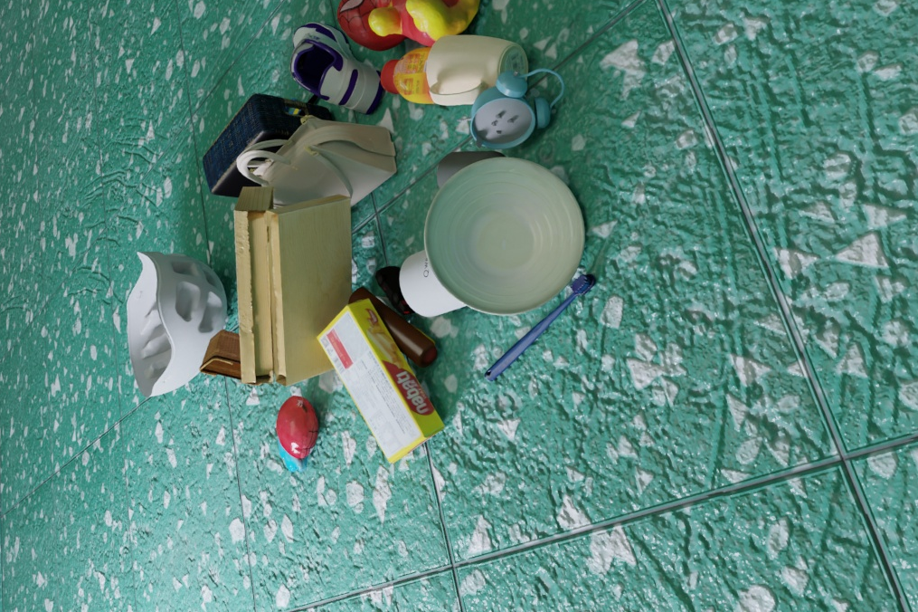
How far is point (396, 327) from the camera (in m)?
1.087
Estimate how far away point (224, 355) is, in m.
1.363
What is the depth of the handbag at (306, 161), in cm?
118.8
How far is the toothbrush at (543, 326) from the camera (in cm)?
94.5
